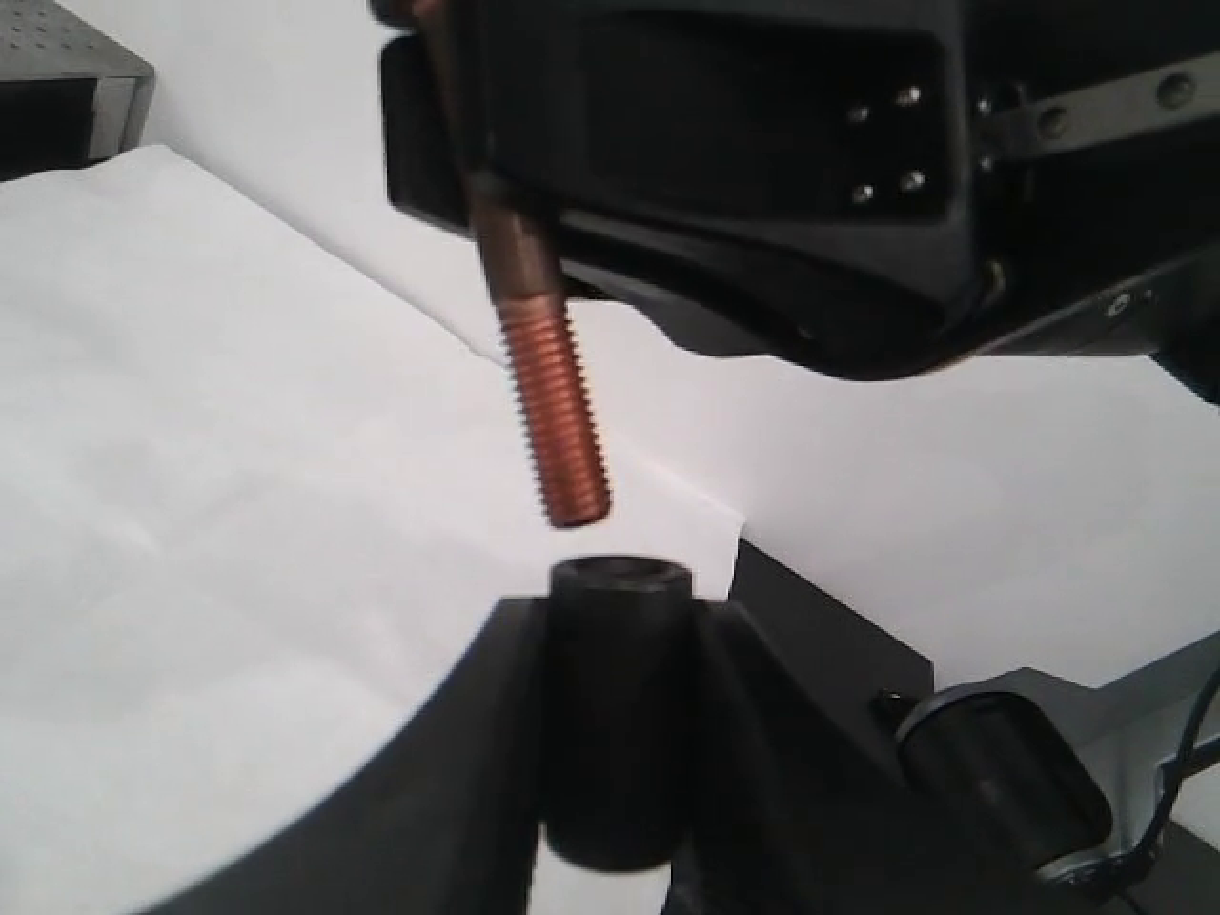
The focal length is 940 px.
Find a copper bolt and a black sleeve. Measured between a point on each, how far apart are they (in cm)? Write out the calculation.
Copper bolt: pixel (555, 408), depth ≈ 10.7 cm
Black sleeve: pixel (614, 715), depth ≈ 10.2 cm
Offset across the image ≈ 3.4 cm
Depth offset = 10.7 - 10.2 = 0.5 cm
Straight-line distance = sqrt(offset across the image^2 + depth offset^2) = sqrt(3.4^2 + 0.5^2) = 3.4 cm
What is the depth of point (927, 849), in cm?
6.7
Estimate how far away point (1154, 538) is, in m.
0.644
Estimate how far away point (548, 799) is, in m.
0.106
